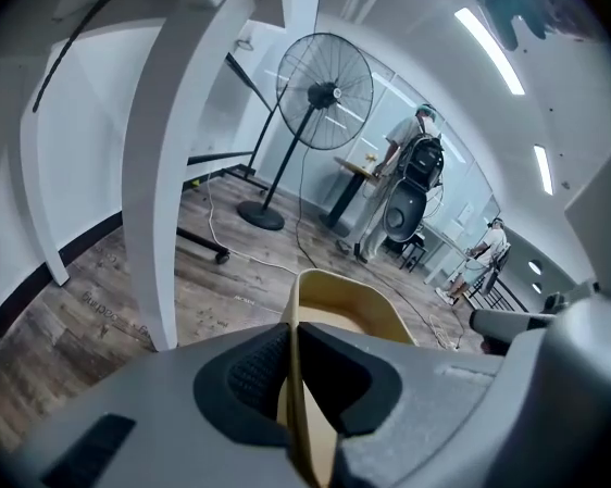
### Locate the standing fan with one point.
x=321, y=89

### How far is the surface at x=265, y=228 from me, looking through this camera, in metres? Use a full sentence.
The distance between the lens and the surface at x=265, y=228 is 1.18 meters.

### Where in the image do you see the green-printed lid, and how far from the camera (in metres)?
I can't answer that: there isn't a green-printed lid in the photo.

### So how far away from us is the surface at x=259, y=154 in this picture, in metres? Use a full sentence.
In camera coordinates, the surface at x=259, y=154 has a depth of 2.11 meters.

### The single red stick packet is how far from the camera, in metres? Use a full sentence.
I can't tell, because I don't see any single red stick packet.

